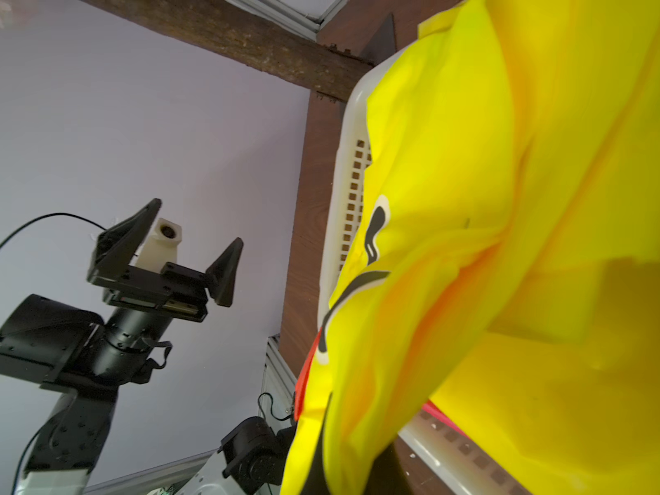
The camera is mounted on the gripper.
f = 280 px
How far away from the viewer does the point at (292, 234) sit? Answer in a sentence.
The camera sees the point at (292, 234) at a depth of 68.8 cm.

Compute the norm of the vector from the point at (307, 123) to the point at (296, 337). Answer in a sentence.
The distance from the point at (307, 123) to the point at (296, 337) is 45.5 cm.

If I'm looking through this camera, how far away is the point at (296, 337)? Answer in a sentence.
Measured from the camera, the point at (296, 337) is 62.9 cm away.

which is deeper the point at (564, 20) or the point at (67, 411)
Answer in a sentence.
Between the point at (564, 20) and the point at (67, 411), the object deeper in the scene is the point at (67, 411).

